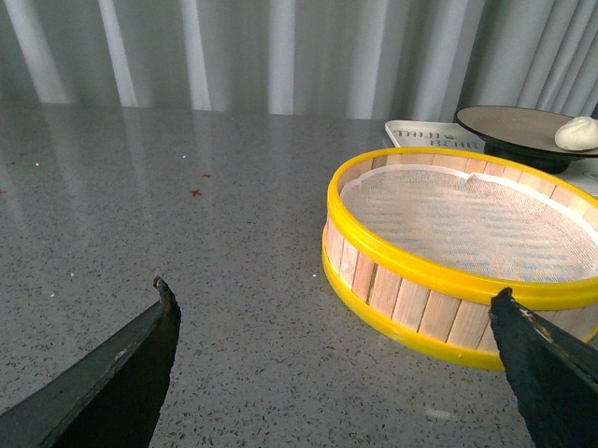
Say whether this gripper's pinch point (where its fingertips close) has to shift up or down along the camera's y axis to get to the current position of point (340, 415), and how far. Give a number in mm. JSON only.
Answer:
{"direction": "down", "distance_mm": 80}

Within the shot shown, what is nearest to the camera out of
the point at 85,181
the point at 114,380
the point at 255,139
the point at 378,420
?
the point at 114,380

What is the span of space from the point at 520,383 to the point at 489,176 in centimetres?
32.7

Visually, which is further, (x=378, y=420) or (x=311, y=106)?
(x=311, y=106)

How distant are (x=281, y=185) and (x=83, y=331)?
0.265 metres

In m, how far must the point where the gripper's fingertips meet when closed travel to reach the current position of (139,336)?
0.048

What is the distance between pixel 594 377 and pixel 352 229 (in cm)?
18.1

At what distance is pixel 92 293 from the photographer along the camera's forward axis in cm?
27.5

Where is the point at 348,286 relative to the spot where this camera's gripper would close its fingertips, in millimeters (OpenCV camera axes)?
(27, 19, 165)

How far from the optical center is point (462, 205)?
356 mm

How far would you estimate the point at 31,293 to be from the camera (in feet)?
0.897

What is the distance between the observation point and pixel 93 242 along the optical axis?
332mm

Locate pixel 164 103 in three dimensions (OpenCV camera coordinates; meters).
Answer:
(-0.259, -0.246, 0.721)

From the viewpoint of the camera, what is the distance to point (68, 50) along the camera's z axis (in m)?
0.670

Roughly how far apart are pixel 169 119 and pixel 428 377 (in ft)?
2.062

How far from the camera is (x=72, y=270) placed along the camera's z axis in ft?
0.976

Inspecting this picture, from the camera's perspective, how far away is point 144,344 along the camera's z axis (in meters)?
0.078

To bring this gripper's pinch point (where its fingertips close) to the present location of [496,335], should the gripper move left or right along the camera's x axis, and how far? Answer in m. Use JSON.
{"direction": "right", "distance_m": 0.043}

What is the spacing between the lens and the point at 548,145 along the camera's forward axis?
1.667 ft

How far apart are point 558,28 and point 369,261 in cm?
63.3

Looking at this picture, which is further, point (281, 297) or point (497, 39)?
point (497, 39)

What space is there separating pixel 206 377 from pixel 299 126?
20.79 inches

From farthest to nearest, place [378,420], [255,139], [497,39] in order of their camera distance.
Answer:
[497,39]
[255,139]
[378,420]

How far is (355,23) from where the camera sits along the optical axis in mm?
638

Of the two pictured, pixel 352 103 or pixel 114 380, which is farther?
pixel 352 103

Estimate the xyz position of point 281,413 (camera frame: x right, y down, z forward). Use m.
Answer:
(-0.009, 0.100, 0.201)

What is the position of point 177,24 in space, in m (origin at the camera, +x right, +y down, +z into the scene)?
(-0.210, -0.355, 0.640)
